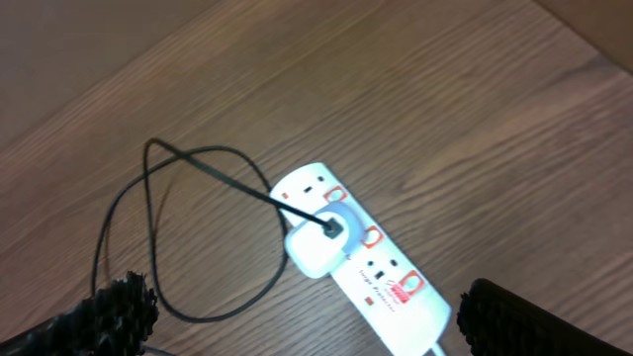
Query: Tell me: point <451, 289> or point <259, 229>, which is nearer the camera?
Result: point <451, 289>
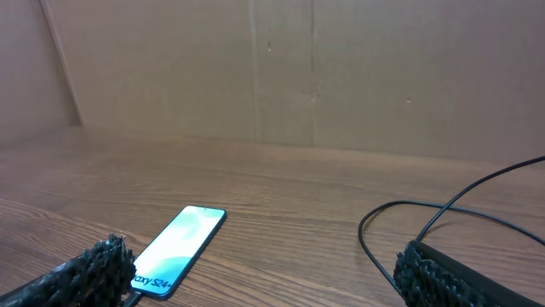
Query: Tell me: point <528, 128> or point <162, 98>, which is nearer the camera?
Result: point <528, 128>
